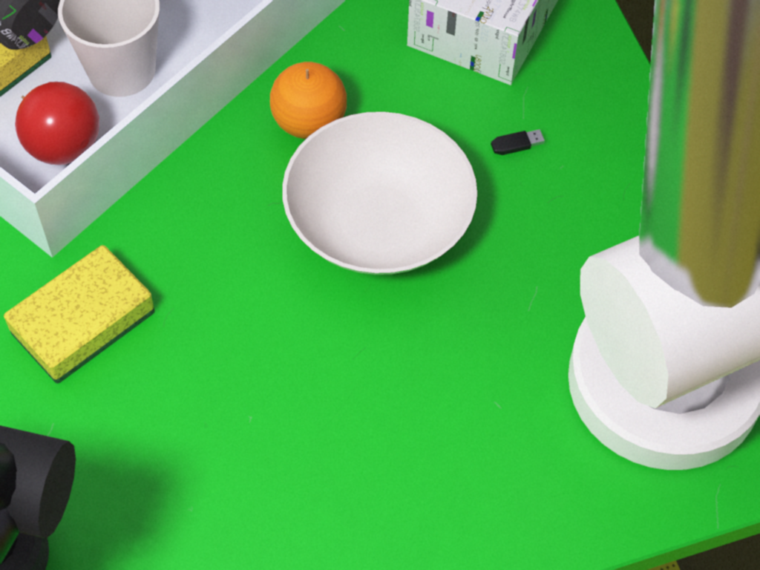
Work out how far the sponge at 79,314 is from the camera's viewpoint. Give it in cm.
108.6
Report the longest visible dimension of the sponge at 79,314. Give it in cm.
9.5
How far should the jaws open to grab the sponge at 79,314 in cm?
6.5
